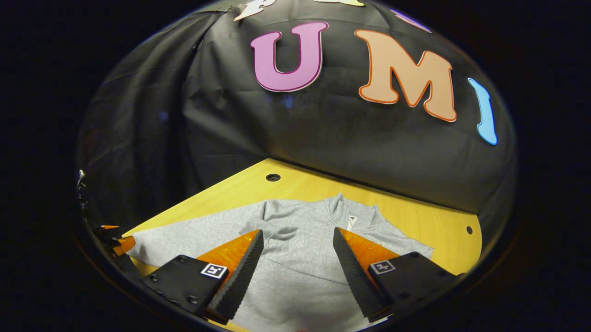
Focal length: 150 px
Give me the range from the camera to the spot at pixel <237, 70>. I'd estimate 0.414 metres.
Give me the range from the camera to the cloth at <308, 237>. I'd estimate 0.293 metres.
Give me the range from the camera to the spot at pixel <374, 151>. I'd estimate 0.424 metres.
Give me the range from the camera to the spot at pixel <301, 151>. I'd estimate 0.557 metres.
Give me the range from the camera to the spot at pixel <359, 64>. I'd estimate 0.297 metres.
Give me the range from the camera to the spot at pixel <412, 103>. I'd estimate 0.288 metres.
